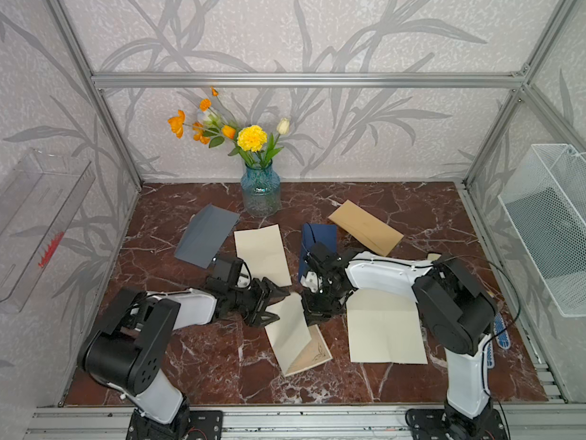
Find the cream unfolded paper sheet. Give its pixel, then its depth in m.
(387, 334), 0.889 m
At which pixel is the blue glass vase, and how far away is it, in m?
(260, 187), 1.050 m
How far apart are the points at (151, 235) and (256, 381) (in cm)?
55.0
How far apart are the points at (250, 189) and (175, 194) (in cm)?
30.9
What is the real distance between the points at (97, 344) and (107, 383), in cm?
5.2
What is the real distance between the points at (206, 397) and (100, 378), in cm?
39.5
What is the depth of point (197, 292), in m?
0.675
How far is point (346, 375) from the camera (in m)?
0.828
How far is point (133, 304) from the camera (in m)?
0.502
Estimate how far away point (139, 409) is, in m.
0.593
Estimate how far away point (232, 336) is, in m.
0.888
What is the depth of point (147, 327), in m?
0.481
